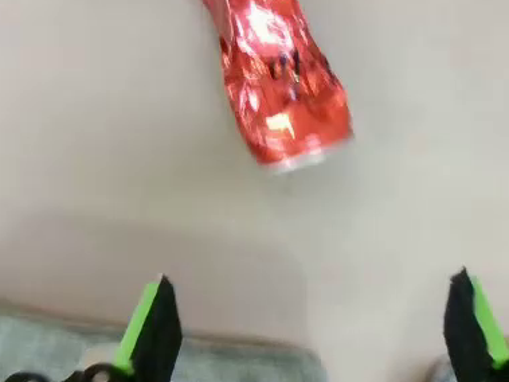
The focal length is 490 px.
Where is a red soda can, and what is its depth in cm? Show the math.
Location: (263, 84)
Opposite edges: (219, 47), (302, 14)
Size in pixels = √((302 − 219)² + (47 − 14)²) = 89 px
Actual size ≈ 4.1 cm
Depth = focal length × actual size / size in pixels = 490 × 4.1 / 89 = 22.6 cm
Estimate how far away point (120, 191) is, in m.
0.259
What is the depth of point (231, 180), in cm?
26.5
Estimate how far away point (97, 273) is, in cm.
26.6
